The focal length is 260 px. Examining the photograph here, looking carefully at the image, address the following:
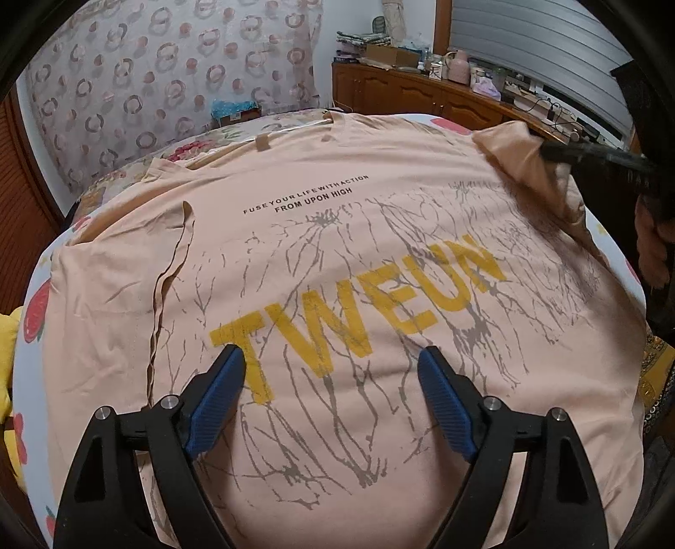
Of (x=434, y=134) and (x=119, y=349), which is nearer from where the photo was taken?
(x=119, y=349)

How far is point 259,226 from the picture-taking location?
0.17 meters

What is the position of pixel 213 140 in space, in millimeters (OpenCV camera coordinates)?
(-506, -619, 920)

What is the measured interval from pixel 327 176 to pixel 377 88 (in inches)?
64.26

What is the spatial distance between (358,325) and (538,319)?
115mm

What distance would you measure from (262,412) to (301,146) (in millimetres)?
246

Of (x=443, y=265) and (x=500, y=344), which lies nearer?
(x=500, y=344)

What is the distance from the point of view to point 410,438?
9.0 centimetres

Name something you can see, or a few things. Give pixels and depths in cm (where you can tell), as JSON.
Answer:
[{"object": "patterned curtain", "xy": [169, 76]}, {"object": "cluttered wooden cabinet", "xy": [422, 93], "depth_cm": 106.6}]

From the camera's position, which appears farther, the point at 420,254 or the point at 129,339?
the point at 420,254

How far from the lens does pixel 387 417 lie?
0.10m

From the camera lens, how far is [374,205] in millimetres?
179

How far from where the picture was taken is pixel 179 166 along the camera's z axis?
21.6 cm

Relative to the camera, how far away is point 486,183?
0.21 metres

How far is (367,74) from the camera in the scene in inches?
50.86

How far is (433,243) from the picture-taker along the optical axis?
6.21 inches

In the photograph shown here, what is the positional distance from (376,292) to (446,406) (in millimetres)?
70

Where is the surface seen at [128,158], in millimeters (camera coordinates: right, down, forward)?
(-1384, -860, 1222)
